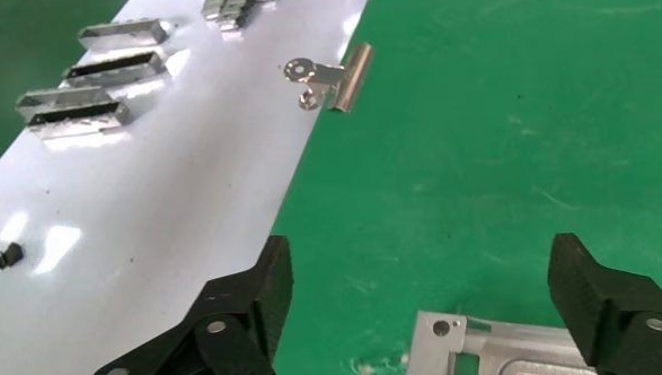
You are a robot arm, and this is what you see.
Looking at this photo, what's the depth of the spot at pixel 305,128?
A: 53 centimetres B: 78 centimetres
A
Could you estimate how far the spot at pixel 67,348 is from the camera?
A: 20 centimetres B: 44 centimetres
B
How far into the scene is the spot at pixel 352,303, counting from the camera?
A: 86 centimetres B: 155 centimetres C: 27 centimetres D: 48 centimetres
C
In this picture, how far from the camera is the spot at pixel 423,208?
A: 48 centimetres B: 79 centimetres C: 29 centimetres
C
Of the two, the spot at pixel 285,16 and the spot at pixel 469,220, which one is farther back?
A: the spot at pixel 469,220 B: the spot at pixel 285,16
B
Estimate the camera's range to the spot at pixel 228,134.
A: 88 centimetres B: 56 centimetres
B
